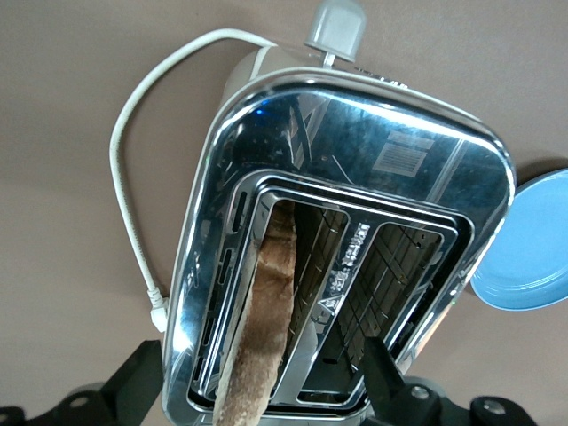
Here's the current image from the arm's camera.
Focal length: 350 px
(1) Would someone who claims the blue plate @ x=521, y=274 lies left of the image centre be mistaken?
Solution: yes
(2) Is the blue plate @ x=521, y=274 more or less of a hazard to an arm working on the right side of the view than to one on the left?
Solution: more
